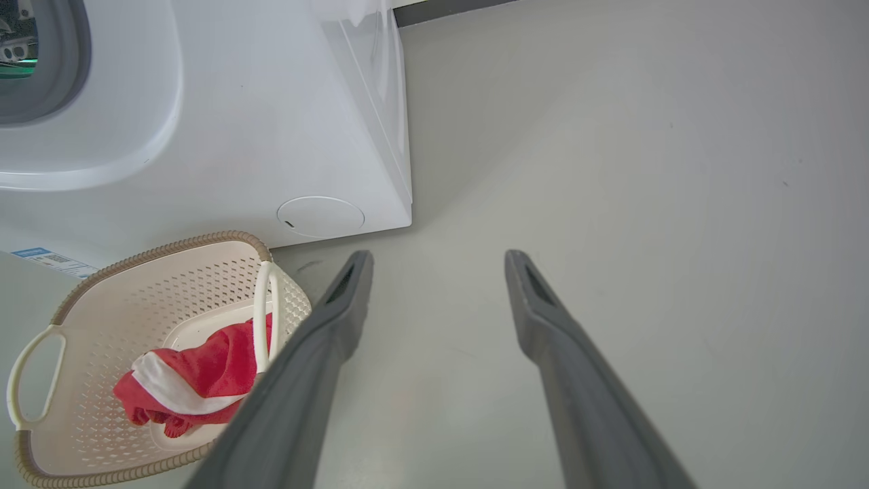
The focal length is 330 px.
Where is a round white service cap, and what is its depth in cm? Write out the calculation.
Pixel: (320, 216)
Edges: (277, 217), (364, 217)
Span in pixels = 364 - 277 = 87 px
Real span ≈ 11.5 cm
Distance from the camera = focal length × real span / span in pixels = 330 × 11.5 / 87 = 43.6 cm
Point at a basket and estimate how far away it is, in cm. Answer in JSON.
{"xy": [88, 339], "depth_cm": 42.0}
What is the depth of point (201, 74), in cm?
25.3
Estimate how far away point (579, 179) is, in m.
0.517
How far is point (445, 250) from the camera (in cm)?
51.0
